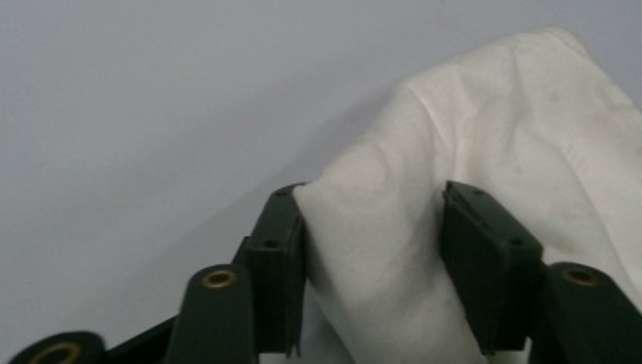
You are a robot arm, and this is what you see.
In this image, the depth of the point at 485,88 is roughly 129 millimetres.
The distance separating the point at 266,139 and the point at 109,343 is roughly 83 millimetres.
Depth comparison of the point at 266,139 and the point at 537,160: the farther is the point at 266,139.
